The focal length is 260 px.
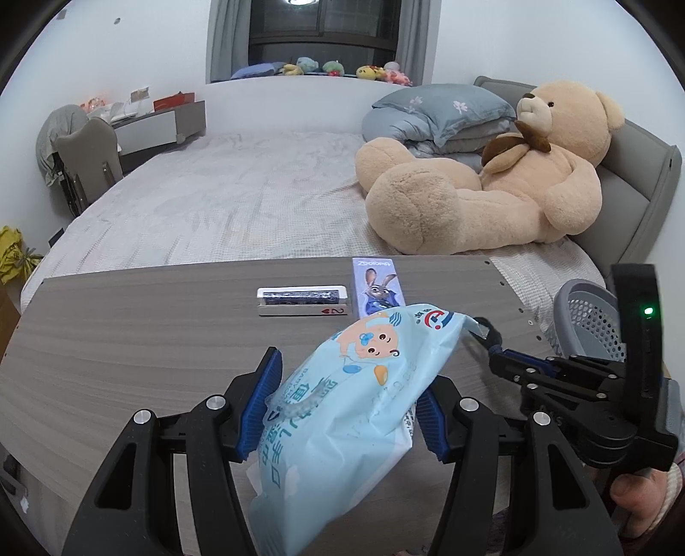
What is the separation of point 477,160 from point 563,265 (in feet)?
2.240

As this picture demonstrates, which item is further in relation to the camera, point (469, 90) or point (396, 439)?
point (469, 90)

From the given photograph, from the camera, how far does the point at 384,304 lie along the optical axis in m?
0.228

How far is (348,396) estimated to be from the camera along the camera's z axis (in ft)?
0.255

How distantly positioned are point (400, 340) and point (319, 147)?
125.1cm

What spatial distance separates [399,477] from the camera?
0.147 metres

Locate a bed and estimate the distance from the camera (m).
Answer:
(235, 192), 0.679 m

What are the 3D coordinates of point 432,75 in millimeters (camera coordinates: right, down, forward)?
(595, -1409, 1259)

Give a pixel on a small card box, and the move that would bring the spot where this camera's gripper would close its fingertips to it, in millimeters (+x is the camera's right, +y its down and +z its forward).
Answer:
(302,301), offset (-39, -20, 119)

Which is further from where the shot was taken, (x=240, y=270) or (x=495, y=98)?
(x=495, y=98)

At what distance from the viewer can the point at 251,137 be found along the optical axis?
127.3 centimetres

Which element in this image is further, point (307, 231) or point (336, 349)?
point (307, 231)

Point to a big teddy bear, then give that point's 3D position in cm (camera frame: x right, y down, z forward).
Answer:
(492, 180), at (48.8, -34.9, 71.0)

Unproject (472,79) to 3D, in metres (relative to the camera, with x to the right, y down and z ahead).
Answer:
(0.907, -1.457, 1.248)

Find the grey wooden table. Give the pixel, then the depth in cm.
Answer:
(128, 342), 19.9 cm

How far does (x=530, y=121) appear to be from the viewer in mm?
587

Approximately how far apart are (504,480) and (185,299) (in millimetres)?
354

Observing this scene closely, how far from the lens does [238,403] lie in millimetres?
75

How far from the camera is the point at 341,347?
102mm

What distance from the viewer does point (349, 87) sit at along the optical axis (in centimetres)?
129.5

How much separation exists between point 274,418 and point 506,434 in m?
0.080
